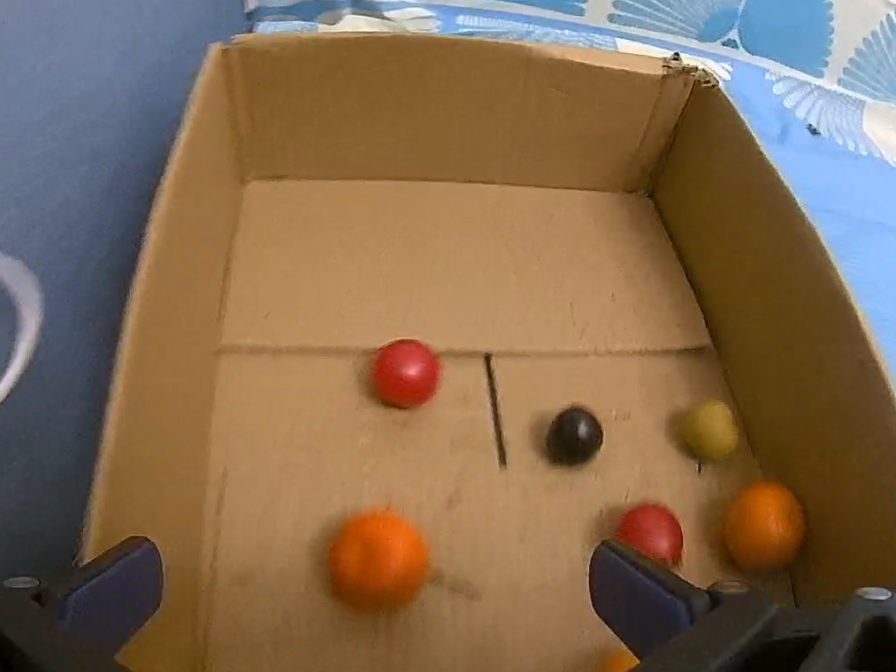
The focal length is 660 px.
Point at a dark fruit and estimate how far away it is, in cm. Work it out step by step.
Location: (572, 438)
Edges: (574, 406), (574, 465)
Size in pixels = 465 − 406 = 59 px
True size ≈ 2.7 cm
Depth = focal length × true size / size in pixels = 660 × 2.7 / 59 = 30.2 cm
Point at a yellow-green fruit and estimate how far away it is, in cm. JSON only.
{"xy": [709, 426], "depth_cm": 28.3}
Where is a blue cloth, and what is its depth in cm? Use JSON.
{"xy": [46, 95], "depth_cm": 25.9}
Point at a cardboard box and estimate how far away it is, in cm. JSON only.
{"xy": [577, 218], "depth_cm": 38.4}
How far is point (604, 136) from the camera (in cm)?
36.3
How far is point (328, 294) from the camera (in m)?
0.342
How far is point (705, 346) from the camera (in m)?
0.330
